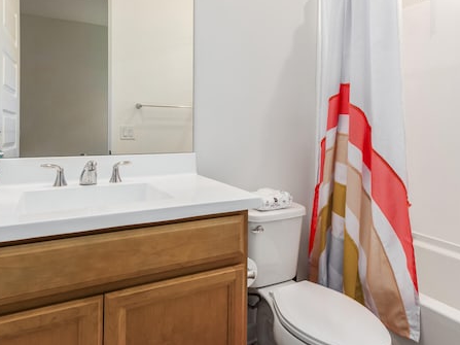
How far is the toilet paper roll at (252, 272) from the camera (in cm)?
126.7
